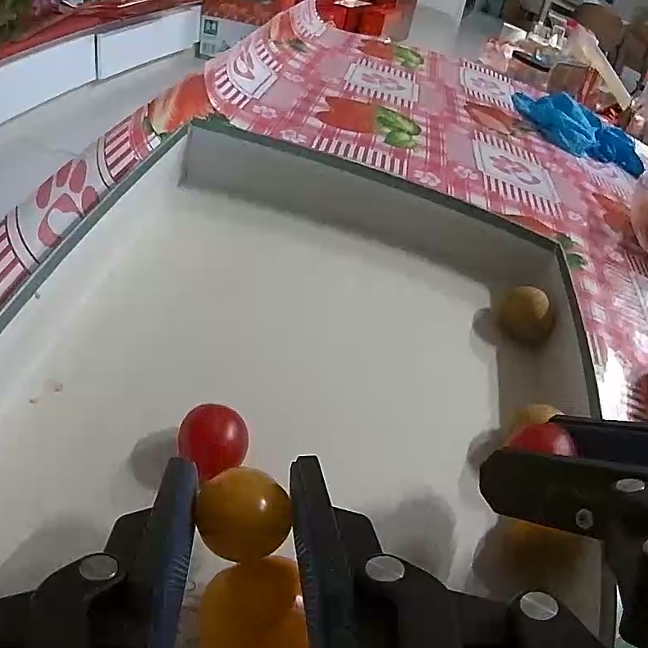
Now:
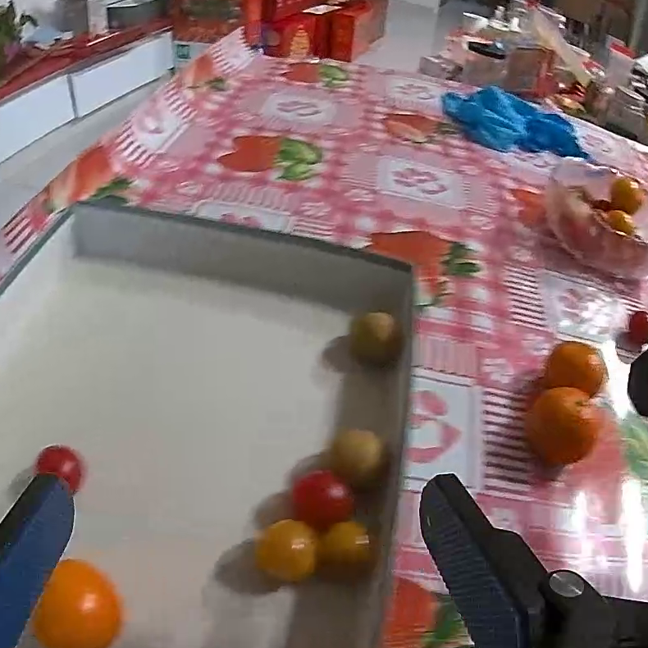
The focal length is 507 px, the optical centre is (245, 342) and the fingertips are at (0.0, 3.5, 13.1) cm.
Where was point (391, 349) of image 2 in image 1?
[543, 327]
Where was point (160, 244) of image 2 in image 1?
[287, 183]
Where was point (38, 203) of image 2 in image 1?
[139, 120]
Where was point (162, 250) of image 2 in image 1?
[287, 190]
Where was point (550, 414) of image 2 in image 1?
out of view
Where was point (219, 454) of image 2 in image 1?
[393, 425]
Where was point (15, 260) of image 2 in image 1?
[117, 175]
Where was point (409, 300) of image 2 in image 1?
[557, 279]
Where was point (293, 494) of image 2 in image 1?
[475, 472]
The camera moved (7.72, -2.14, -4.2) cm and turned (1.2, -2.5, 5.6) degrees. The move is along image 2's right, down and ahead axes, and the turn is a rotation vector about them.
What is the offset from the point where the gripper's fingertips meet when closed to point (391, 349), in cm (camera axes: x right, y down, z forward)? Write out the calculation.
Same point in image 1: (543, 327)
Lens distortion: too large to triangulate
Depth by eye ≈ 24.6 cm
Right of the camera ≈ 7.3 cm
Down from the camera ≈ 0.4 cm
From the fingertips = (right, down, depth) - fingertips = (7.3, 0.4, 24.6) - (0.0, 3.5, 13.1) = (7.3, -3.1, 11.5) cm
If I closed now, would that point be between the fingertips? no
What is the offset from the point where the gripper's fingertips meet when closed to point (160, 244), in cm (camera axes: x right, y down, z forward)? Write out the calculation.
Same point in image 1: (287, 183)
Lens distortion: small
With the camera's turn undone = (287, 183) rotated by (-1.2, 2.5, -5.6) degrees = (294, 190)
Shift in x = 294 - 160 = 134 px
Pixels from centre = 294 - 245 = 49 px
Depth = (focal length × move right - pixels from centre × move ahead) / shift = (507 × 7.72 - 49 × (-4.2)) / 134 = (3914.04 - (-205.8)) / 134 = 4119.84 / 134 = 30.7 cm
Right of the camera ≈ -5.3 cm
Down from the camera ≈ -6.1 cm
From the fingertips = (right, down, depth) - fingertips = (-5.3, -6.1, 30.7) - (0.0, 3.5, 13.1) = (-5.3, -9.6, 17.6) cm
If I closed now, would that point be between the fingertips? no
